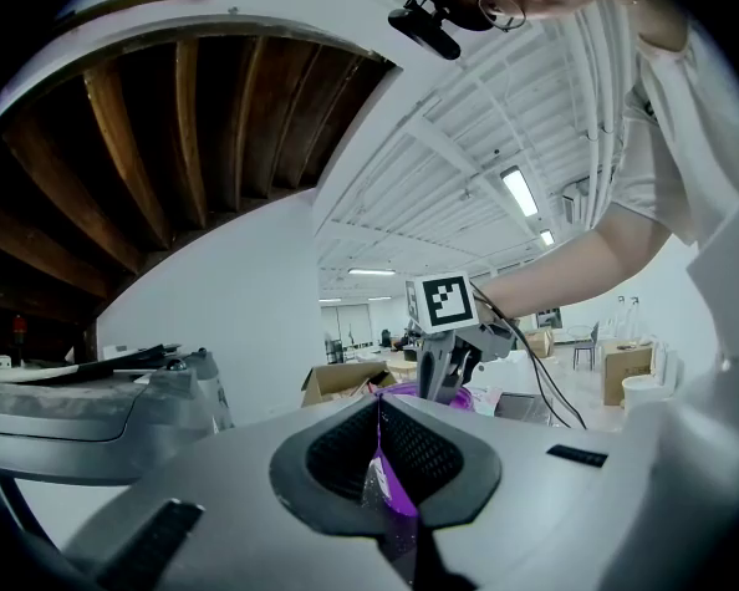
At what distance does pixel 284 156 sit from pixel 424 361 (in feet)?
5.087

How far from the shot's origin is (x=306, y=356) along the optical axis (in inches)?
57.16

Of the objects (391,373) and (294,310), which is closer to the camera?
(391,373)

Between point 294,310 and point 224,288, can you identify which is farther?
point 294,310

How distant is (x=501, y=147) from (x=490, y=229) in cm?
174.9

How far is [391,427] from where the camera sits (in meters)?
0.087

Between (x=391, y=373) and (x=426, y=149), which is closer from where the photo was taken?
(x=391, y=373)

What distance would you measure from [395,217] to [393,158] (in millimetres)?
960

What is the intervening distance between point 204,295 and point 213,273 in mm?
164

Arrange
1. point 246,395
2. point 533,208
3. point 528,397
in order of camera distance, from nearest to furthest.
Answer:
1. point 528,397
2. point 246,395
3. point 533,208

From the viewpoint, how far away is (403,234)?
289.6 cm

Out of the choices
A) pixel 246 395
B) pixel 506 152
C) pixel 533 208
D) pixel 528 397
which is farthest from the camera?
pixel 533 208

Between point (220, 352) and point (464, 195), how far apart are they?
250.6 cm

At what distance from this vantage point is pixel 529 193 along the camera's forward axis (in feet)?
4.777

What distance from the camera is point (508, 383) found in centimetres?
228.1

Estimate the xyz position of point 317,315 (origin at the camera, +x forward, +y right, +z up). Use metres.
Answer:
(1.575, -0.443, -0.170)

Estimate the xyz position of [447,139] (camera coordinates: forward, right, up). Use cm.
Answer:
(121.3, 62.4, 128.2)

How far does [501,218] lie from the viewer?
2.465m

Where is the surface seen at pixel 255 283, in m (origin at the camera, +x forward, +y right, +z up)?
(1.270, -0.840, 0.094)

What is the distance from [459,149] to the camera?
132.4cm

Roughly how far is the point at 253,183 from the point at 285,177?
28.3cm

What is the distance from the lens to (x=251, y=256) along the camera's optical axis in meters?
1.266

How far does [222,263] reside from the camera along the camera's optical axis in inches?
44.30
